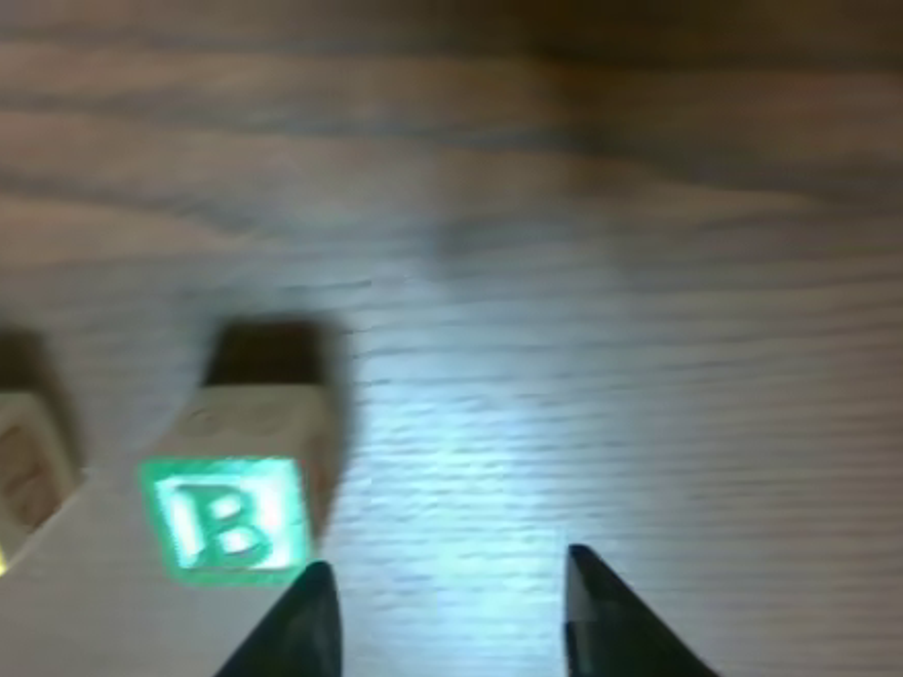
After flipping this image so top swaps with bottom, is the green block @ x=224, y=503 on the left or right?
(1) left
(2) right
(1) left
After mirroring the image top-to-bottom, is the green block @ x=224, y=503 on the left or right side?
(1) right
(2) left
(2) left
